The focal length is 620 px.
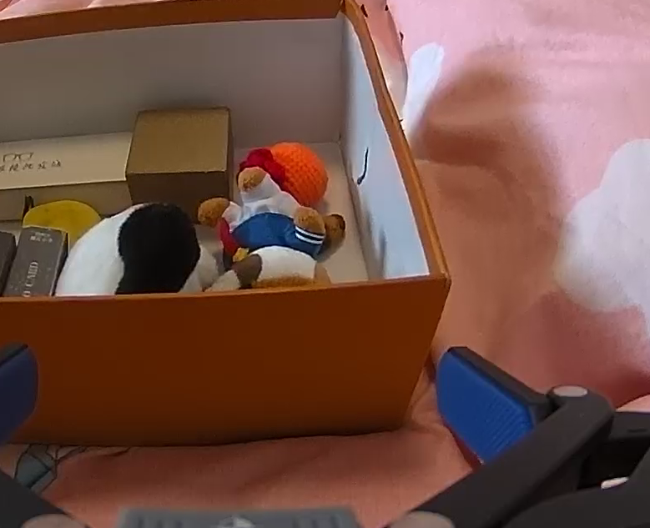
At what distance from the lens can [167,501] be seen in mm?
260

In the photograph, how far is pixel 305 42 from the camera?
1.208 feet

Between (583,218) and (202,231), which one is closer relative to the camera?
(583,218)

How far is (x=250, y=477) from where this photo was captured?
0.882 ft

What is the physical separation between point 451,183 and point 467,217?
32 mm

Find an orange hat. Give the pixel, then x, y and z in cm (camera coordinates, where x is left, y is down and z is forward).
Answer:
[300,173], at (1.4, -5.2, 35.8)

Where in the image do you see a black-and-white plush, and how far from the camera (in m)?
[138, 249], 0.249 m

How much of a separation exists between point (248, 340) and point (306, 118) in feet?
0.745

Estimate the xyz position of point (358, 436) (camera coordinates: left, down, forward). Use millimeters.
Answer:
(-17, 80, 284)

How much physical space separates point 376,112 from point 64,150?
0.683 ft

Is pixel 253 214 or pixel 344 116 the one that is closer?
pixel 253 214

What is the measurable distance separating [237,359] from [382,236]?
0.360ft

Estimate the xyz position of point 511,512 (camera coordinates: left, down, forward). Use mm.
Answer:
(-23, 29, 68)

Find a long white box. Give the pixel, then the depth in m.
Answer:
(26,166), 0.365 m

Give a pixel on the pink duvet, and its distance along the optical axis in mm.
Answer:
(627, 108), 273 mm

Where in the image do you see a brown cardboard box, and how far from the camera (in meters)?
(180,153), 0.354 meters

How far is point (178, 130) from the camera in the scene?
0.367m

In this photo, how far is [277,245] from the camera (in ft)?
0.960

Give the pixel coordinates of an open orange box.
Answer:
(118, 358)

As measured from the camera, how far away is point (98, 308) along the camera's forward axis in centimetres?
20.4

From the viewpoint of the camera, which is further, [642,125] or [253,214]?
[253,214]

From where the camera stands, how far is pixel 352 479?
0.264 metres

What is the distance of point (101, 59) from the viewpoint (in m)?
0.357
